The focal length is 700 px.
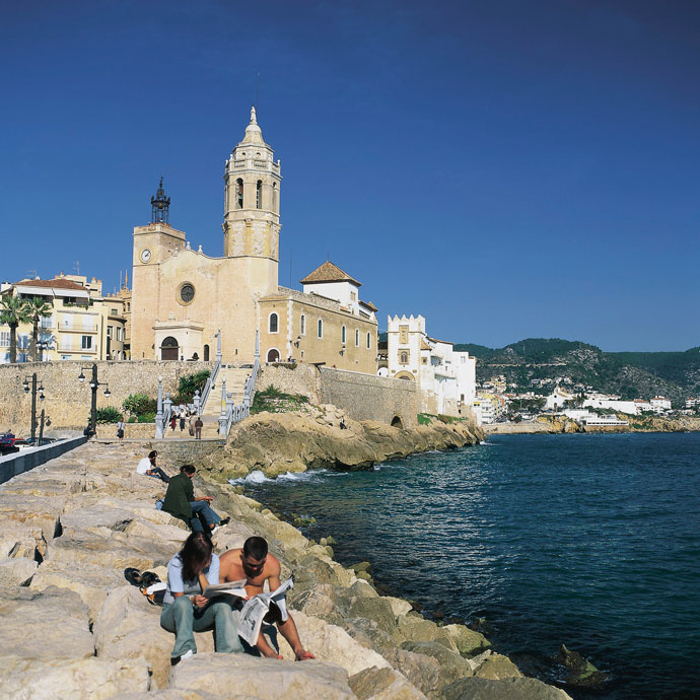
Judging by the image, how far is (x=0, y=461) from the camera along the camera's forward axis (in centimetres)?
1353

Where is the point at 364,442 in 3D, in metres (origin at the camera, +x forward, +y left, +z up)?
(41.91, -0.89, -5.59)

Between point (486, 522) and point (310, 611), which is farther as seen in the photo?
point (486, 522)

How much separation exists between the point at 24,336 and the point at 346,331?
2488cm

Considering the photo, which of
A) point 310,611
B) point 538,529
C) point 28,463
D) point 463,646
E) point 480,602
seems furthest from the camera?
point 538,529

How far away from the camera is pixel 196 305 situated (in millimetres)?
48812

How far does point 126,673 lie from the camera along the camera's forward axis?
510 centimetres

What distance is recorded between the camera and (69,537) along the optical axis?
30.2ft

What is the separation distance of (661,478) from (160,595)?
38.0 m

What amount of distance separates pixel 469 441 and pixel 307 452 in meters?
40.1

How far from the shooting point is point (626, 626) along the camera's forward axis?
1226 centimetres

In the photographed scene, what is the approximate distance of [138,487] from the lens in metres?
15.2

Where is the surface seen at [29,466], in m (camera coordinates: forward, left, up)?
(16.53, 7.61, -2.76)

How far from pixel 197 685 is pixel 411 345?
6837 cm

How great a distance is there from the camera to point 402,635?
33.2 feet

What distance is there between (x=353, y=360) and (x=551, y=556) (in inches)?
1601

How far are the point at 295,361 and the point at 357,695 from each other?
37860 mm

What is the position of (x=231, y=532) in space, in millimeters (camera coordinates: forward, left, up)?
(11633, 1977, -3046)

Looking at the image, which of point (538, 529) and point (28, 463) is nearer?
point (28, 463)

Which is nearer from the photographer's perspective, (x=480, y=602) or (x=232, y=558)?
(x=232, y=558)

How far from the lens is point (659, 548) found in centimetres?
1877

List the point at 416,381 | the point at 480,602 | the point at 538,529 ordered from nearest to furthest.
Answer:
the point at 480,602, the point at 538,529, the point at 416,381

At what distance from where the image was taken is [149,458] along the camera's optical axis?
57.0ft
